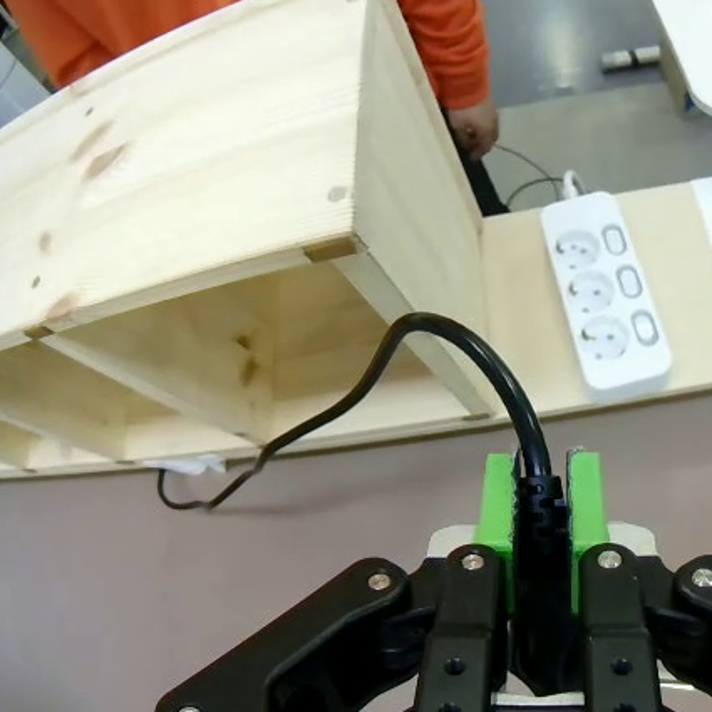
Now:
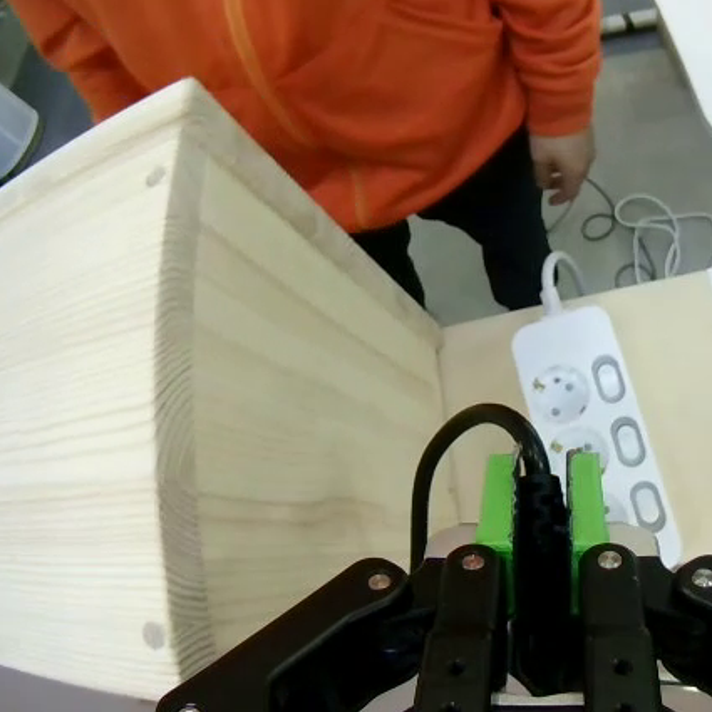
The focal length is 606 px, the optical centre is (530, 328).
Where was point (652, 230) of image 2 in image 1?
hidden
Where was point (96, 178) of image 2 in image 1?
[300, 3]
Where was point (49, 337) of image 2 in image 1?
[261, 76]
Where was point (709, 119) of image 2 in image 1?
[696, 93]
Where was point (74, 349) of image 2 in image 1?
[287, 76]
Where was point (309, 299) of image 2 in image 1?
[416, 118]
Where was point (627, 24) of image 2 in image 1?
[632, 59]
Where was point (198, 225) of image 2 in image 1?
[376, 29]
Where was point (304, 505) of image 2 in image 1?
[410, 219]
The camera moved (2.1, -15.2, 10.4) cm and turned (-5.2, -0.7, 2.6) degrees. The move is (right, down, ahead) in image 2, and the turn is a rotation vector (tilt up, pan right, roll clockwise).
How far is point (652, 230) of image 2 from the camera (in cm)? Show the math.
In image 1: hidden, so can't triangulate
Depth by eye ≈ 147.8 cm
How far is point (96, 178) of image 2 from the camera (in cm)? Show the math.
In image 1: (300, 3)
Lens distortion: too large to triangulate
Depth by eye ≈ 17.6 cm
